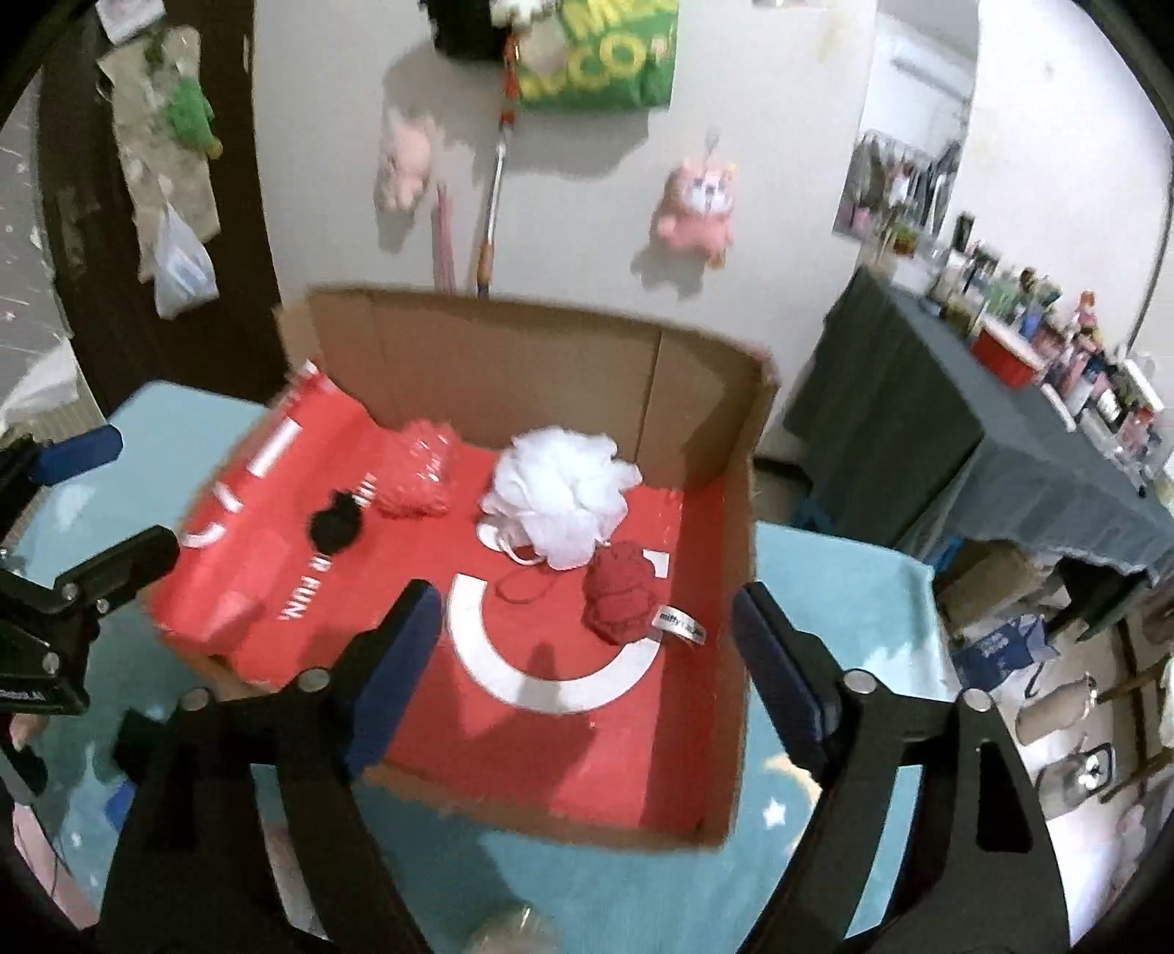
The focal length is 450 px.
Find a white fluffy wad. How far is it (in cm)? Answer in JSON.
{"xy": [556, 498], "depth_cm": 27.9}
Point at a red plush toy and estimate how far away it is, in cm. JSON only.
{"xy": [621, 577], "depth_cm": 26.6}
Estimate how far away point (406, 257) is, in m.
1.175
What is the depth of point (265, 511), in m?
0.280
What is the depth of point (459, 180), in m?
0.986
